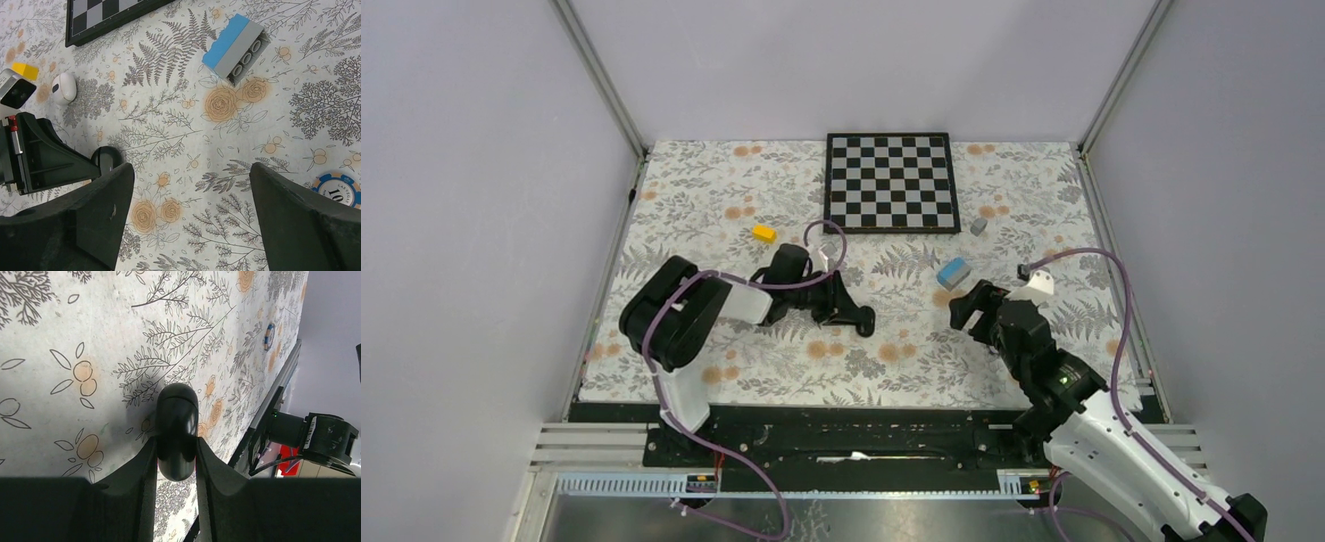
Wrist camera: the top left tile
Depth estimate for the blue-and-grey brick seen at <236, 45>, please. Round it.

Looks like 0.26 meters.

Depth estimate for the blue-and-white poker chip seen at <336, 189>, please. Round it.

Looks like 0.21 meters.

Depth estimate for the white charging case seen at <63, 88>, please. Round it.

Looks like 0.41 meters.

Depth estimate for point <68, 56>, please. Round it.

Looks like 0.46 meters.

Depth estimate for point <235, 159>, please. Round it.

Looks like 0.27 meters.

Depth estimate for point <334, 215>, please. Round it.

Looks like 0.07 meters.

